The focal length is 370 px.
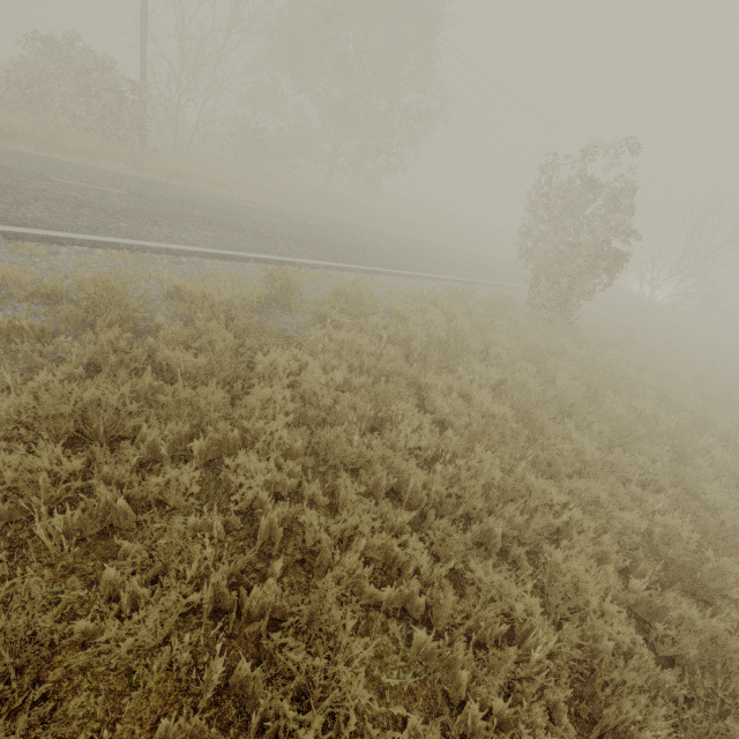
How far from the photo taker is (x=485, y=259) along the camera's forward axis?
930 inches

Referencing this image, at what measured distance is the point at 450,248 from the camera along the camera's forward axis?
22.6 meters

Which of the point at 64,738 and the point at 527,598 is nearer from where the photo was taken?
the point at 64,738

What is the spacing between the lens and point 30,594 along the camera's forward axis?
248 cm

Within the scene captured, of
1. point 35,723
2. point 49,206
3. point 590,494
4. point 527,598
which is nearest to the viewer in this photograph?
point 35,723

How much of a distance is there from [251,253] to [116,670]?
8.56 m

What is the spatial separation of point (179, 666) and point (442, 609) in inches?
76.9

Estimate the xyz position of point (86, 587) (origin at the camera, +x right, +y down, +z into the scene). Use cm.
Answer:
(-200, 154, 261)

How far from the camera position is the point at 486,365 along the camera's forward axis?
28.3ft

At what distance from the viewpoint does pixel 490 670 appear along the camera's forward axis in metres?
2.91

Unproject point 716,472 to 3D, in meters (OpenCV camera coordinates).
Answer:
(6.77, 2.02, 7.21)

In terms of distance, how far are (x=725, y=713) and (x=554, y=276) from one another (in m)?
12.6

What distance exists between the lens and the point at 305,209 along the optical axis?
18812mm

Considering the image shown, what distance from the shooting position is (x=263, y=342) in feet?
18.3

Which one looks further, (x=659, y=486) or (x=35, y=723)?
(x=659, y=486)

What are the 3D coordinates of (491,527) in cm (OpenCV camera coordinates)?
(133, 173, 405)

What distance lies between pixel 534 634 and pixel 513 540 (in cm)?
116

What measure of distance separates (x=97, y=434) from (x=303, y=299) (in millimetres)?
5192

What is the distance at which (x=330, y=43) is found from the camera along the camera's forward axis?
61.8 ft

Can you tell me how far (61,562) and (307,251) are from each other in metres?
9.77

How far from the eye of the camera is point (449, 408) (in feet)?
19.6

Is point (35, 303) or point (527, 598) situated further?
point (35, 303)

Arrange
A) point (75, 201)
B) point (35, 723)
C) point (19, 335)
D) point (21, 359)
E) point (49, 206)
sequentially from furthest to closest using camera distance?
1. point (75, 201)
2. point (49, 206)
3. point (19, 335)
4. point (21, 359)
5. point (35, 723)
